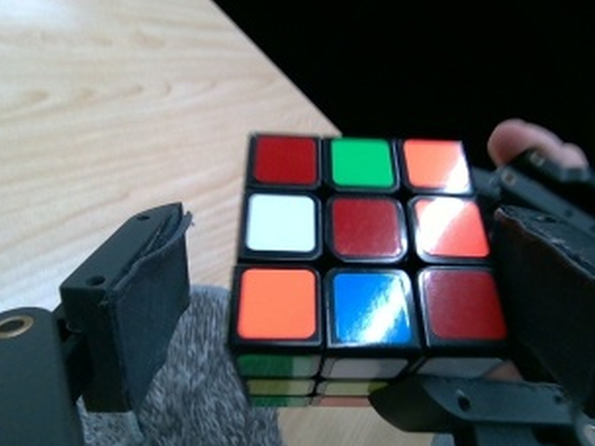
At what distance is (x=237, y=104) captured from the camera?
0.43m

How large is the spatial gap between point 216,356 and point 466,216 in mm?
173

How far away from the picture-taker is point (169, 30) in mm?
448

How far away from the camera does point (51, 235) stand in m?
0.22

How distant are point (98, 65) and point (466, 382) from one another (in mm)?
353

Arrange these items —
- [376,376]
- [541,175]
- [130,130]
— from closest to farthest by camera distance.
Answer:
[376,376], [541,175], [130,130]

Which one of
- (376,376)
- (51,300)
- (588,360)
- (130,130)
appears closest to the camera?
(588,360)

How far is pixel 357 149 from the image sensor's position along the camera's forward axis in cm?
10.2

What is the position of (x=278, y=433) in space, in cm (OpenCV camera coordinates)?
(-1.0, 11.2, 22.6)

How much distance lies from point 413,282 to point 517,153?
0.325ft

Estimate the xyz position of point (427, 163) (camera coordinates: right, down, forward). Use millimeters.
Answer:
(31, -14, 101)

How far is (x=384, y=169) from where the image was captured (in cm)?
9.9

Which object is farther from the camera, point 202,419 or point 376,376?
point 202,419

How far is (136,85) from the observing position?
35.0 centimetres

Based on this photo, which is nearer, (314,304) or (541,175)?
(314,304)

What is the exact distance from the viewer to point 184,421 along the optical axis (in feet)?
0.66

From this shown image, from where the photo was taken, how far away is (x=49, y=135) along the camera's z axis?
0.865ft

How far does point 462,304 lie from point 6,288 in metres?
0.20

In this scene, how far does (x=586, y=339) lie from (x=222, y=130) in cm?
35.2

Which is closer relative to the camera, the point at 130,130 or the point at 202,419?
the point at 202,419

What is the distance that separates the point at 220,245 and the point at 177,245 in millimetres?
205

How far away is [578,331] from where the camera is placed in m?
0.07

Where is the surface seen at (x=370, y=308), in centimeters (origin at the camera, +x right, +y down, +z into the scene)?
(1.4, 1.6, 8.2)
